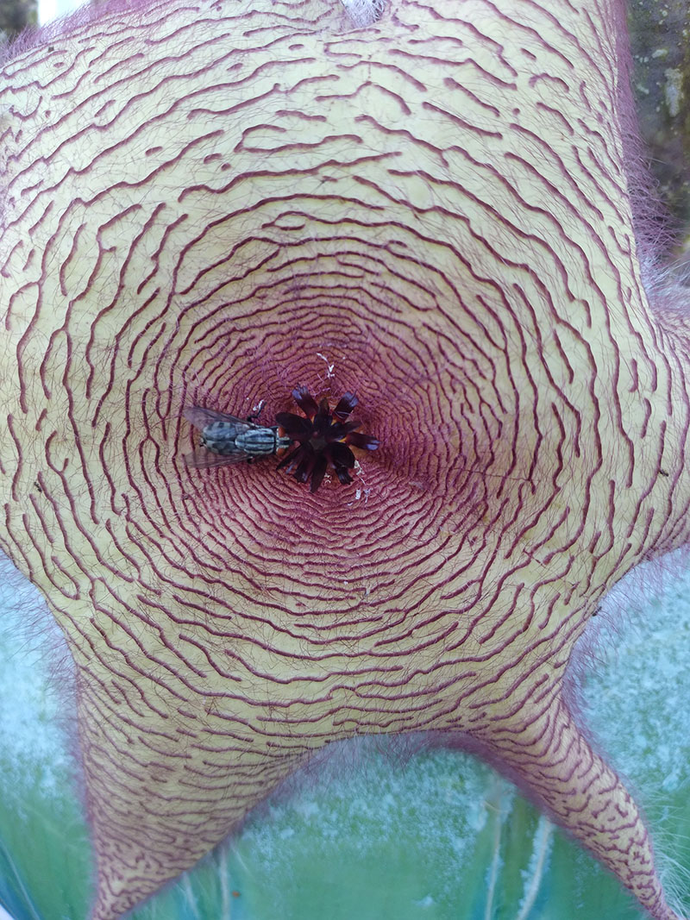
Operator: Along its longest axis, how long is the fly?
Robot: About 0.6 in.
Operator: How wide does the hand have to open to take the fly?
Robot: About 0.3 in.
